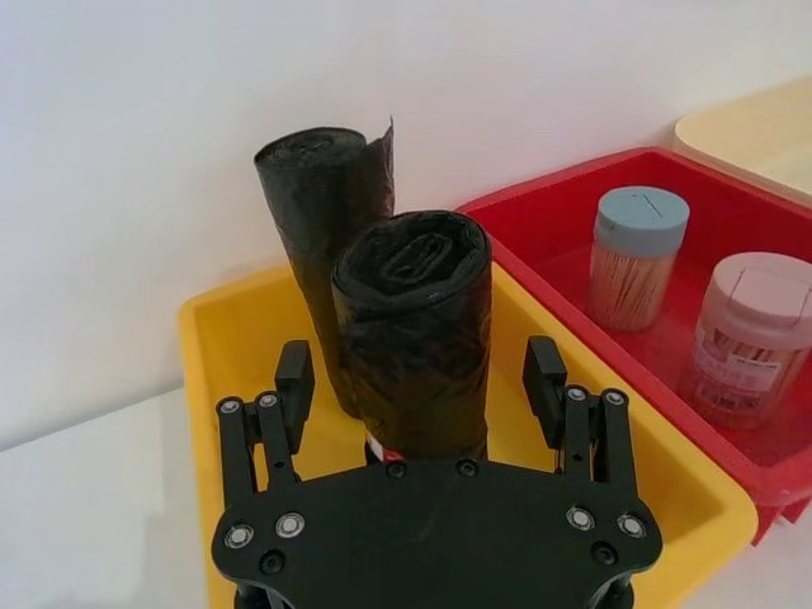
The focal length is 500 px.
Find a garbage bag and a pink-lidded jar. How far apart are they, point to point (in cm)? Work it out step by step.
Garbage bag: pixel (325, 178), depth ≈ 20.1 cm
Pink-lidded jar: pixel (754, 329), depth ≈ 22.2 cm
Difference in the image plane ≈ 19.8 cm
Depth difference = 22.2 - 20.1 = 2.1 cm
Total distance = √(difference in the image plane² + depth difference²) = √(19.8² + 2.1²) = 19.9 cm
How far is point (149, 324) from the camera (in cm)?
31.3
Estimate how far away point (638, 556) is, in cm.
10.0
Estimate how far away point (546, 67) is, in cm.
33.4
